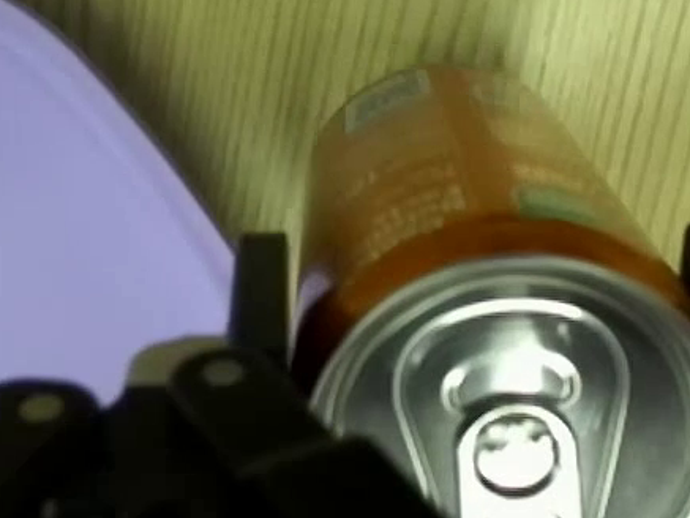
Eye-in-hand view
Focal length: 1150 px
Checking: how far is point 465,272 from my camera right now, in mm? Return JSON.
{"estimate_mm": 143}
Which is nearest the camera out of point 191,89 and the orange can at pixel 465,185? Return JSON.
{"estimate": "orange can at pixel 465,185"}
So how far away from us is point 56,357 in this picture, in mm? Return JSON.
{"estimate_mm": 278}
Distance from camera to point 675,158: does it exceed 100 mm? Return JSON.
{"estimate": true}
